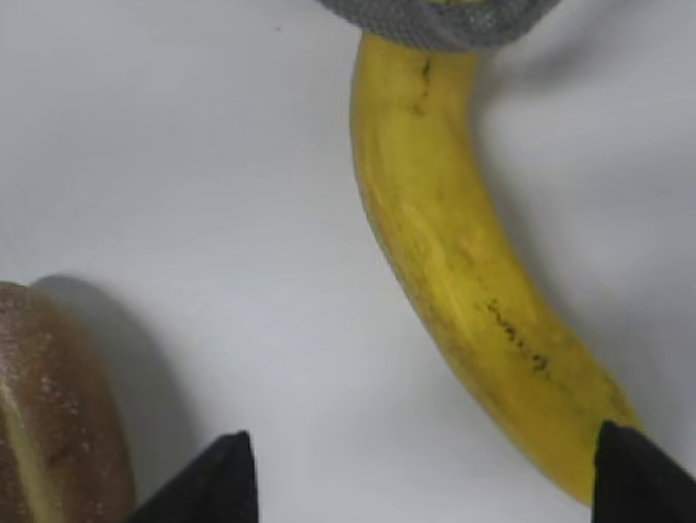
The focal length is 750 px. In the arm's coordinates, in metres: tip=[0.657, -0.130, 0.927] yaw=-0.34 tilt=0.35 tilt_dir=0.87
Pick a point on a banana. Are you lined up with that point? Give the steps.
Banana: pixel (468, 276)
Spot straight below the gripper: (368, 363)
Offset right in the picture ≈ 0.025 m
Offset up in the picture ≈ 0.030 m
Picture right, in the arm's axes = (cos(yaw), sin(yaw)) = (cos(-0.34), sin(-0.34)) = (0.943, -0.333)
Picture up, in the arm's axes = (-sin(yaw), cos(yaw)) = (0.333, 0.943)
Move = offset right * picture right + offset up * picture up = 0.025 * (0.943, -0.333) + 0.030 * (0.333, 0.943) = (0.034, 0.020) m
Goal = tip + move = (0.657, -0.130) + (0.034, 0.020) = (0.691, -0.110) m
Distance to move = sqrt(0.034^2 + 0.020^2) = 0.039 m
Lined up (within 0.02 m)? 0.039 >= 0.02, so no
